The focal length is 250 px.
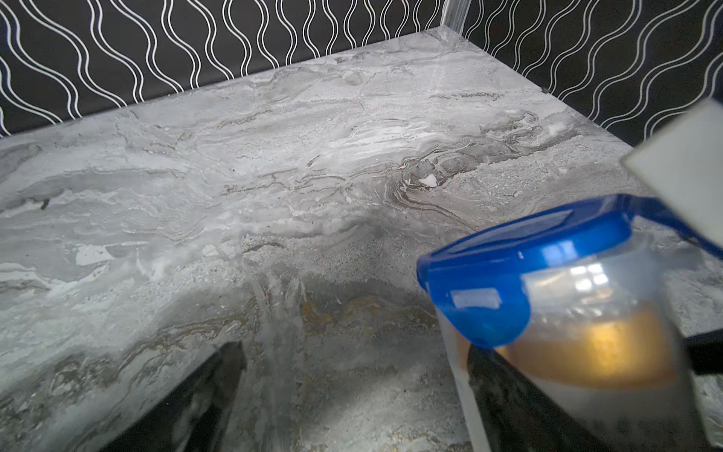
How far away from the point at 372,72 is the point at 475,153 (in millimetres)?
224

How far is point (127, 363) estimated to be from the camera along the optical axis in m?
0.194

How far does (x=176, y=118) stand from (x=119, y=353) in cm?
27.7

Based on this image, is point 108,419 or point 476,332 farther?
point 108,419

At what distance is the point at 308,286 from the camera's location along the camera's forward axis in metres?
0.232

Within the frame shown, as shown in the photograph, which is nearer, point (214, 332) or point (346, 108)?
point (214, 332)

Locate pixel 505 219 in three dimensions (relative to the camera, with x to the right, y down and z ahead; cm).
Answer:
(16.7, 0.6, 28.1)

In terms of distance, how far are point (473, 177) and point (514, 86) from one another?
0.232m

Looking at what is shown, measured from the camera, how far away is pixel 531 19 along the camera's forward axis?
449 millimetres

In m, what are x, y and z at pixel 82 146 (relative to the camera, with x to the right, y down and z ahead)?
(-0.338, -0.078, 0.311)

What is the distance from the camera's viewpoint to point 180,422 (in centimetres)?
6.5

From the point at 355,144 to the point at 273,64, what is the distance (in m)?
0.236

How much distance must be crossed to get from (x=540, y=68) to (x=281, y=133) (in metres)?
0.478

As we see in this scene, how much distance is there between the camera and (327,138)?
0.340 meters

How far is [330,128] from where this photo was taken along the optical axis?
351 mm

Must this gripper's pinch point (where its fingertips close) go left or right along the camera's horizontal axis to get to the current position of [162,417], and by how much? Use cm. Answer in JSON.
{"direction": "left", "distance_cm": 4.8}

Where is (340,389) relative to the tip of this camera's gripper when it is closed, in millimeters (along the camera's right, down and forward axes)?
(-12, 74, 96)

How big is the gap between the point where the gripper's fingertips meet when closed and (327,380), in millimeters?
122

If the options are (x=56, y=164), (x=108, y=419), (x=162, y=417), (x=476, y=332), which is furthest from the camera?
(x=56, y=164)

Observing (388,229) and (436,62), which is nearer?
(388,229)

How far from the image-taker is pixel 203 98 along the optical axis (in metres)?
0.373

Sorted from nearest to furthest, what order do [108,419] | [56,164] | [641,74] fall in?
[108,419]
[56,164]
[641,74]

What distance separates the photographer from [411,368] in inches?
7.89

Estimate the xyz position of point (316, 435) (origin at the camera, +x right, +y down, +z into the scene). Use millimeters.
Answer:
(-28, 145, 177)

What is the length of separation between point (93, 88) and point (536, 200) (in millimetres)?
593

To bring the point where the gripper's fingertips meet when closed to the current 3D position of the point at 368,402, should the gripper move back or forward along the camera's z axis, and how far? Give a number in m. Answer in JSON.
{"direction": "forward", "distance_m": 0.093}

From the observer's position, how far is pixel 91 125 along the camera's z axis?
331mm
